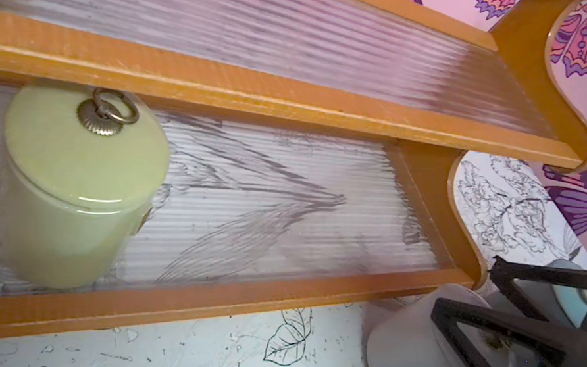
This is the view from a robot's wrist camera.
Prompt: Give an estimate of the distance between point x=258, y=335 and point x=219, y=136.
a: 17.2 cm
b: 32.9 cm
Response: a

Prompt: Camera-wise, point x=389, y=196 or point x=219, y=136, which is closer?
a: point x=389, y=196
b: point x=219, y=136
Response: b

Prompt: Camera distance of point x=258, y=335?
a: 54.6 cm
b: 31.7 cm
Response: b

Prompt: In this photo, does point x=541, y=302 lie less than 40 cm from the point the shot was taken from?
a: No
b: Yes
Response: b

